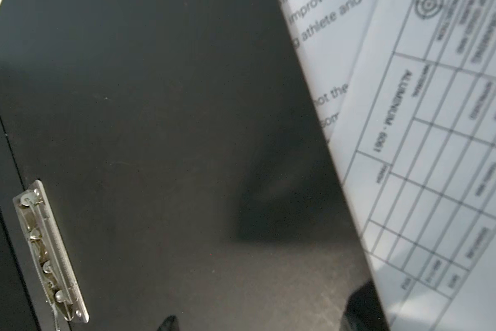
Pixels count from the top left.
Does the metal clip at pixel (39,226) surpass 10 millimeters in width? Yep.
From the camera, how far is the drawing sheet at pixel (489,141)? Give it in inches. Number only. 2.7
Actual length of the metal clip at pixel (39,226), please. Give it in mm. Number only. 92
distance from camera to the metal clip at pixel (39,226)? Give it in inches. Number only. 7.6
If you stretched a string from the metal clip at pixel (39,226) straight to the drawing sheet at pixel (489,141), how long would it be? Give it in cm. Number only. 24.6
